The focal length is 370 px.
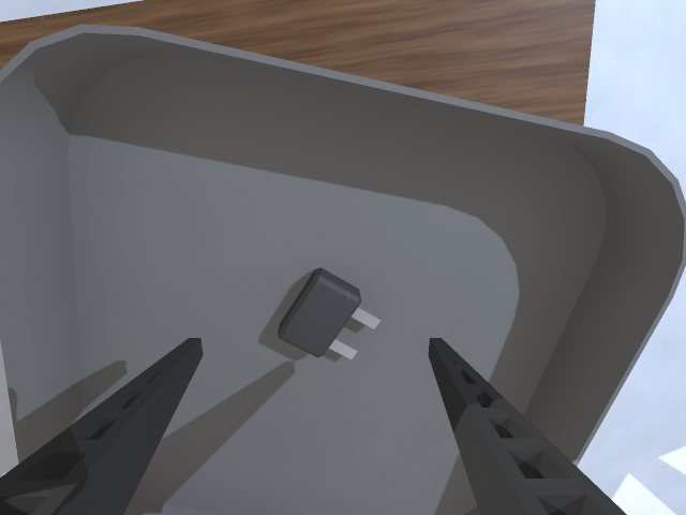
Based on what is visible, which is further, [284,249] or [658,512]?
[658,512]

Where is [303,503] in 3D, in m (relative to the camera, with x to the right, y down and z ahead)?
(-0.026, 0.166, 0.250)

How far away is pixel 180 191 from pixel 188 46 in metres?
0.073

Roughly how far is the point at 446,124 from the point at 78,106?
0.527 feet

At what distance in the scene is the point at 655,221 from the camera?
15.2 cm

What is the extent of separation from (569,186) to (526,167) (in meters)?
0.024

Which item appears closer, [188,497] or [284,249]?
[284,249]

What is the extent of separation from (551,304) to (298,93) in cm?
16.7

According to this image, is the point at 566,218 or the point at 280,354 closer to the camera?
the point at 566,218

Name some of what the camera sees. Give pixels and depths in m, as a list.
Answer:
- tray (276, 193): 0.175 m
- charger (325, 315): 0.182 m

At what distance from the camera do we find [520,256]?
189 millimetres

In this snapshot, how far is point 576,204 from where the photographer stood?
180 millimetres

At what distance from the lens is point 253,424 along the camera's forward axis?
224 mm

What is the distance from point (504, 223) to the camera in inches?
7.18

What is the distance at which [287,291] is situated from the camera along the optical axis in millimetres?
193

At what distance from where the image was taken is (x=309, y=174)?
0.564 feet

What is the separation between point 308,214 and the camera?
0.179 metres

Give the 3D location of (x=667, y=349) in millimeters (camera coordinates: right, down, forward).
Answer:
(191, 54, 218)
